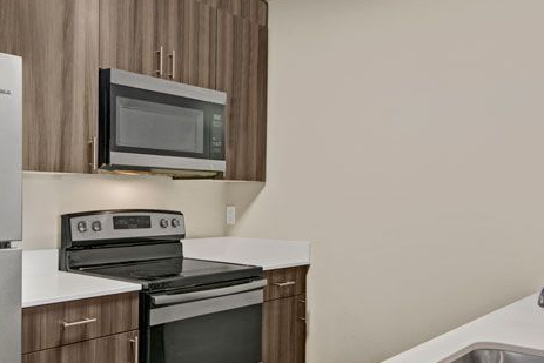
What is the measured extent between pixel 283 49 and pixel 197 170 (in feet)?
3.24

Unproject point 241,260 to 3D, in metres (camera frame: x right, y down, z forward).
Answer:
(-0.18, 0.45, 3.41)

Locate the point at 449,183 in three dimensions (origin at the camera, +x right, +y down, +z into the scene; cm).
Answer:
(81, 1, 290)

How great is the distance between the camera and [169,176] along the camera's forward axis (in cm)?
310

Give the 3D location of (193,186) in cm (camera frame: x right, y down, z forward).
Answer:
(-46, 3, 343)

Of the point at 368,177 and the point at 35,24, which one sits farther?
the point at 368,177

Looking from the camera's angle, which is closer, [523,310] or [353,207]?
[523,310]

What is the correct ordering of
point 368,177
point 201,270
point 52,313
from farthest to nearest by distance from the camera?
point 368,177 > point 201,270 > point 52,313

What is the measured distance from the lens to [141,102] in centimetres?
258

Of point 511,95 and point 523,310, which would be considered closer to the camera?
point 523,310

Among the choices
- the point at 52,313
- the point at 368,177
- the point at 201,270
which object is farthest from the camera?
the point at 368,177

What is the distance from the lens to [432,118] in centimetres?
295

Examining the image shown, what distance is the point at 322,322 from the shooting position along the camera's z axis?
3.25 m

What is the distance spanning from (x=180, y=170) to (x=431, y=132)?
47.5 inches

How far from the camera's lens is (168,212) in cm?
313

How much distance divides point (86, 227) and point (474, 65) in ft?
6.28

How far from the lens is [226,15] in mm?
3146

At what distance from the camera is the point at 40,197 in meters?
2.60

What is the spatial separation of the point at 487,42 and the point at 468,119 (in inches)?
13.5

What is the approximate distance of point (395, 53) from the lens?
3060 mm

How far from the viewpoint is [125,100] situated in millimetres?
2499

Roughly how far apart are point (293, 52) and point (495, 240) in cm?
147

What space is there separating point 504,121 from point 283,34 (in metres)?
1.33
